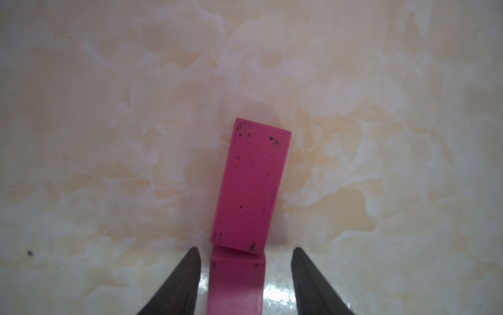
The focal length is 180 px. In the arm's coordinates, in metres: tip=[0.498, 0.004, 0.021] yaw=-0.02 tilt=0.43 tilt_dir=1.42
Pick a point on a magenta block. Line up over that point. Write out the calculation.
Magenta block: pixel (236, 283)
Where the gripper would land: (246, 256)
Error right in the image ≈ -0.005 m
Error up in the image ≈ -0.003 m
Image right, in the arm's axes = (cos(yaw), sin(yaw)) = (cos(-0.02), sin(-0.02)) = (1.000, -0.020)
Image up, in the arm's axes = (-sin(yaw), cos(yaw)) = (0.020, 1.000)
Move = error right × image right + error up × image up = -0.005 × (1.000, -0.020) + (-0.003) × (0.020, 1.000) = (-0.005, -0.003) m
Goal = tip + move = (0.498, 0.004) + (-0.005, -0.003) = (0.493, 0.001) m
Distance to move = √((-0.005)² + (-0.003)²) = 0.006 m
Lined up already (within 0.02 m)? 0.006 < 0.02, so yes
